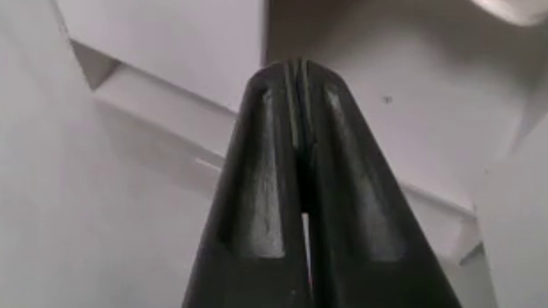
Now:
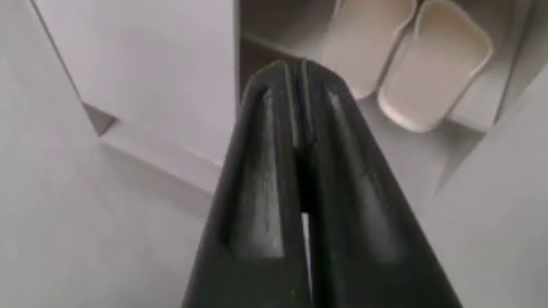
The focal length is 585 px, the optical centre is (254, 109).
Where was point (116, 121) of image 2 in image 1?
[116, 67]
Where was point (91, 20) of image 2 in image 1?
out of view
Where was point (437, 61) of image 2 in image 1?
out of view
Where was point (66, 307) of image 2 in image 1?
[46, 295]
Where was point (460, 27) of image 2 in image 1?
out of view
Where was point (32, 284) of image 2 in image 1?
[6, 266]
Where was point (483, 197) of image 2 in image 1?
out of view
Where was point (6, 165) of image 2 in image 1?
out of view
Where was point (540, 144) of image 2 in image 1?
out of view
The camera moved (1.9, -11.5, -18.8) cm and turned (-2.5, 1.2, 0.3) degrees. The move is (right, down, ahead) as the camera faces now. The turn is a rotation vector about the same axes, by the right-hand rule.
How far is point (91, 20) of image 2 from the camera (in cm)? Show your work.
In image 1: out of view, so can't triangulate
Depth by eye ~ 69.8 cm
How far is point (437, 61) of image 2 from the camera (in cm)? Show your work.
In image 1: out of view, so can't triangulate
Depth by eye ~ 68.4 cm
